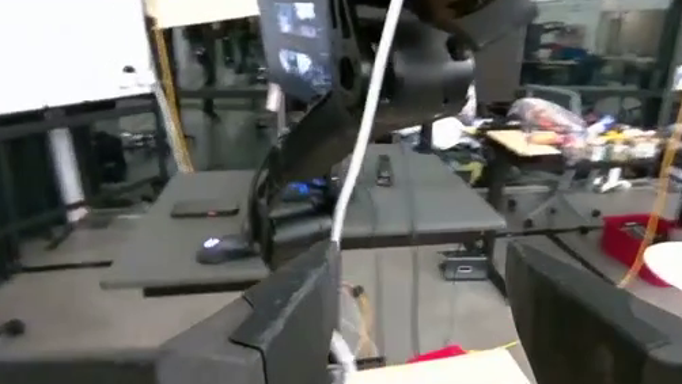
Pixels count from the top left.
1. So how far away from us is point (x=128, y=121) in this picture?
3.20 m
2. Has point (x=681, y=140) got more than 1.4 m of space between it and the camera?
yes
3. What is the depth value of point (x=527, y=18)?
0.19 m
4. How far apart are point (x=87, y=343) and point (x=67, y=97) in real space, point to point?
1.35 m
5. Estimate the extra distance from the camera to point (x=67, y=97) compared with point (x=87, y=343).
0.50 m
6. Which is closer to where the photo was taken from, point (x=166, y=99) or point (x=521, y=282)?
point (x=521, y=282)
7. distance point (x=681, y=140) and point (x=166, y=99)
3.03 m
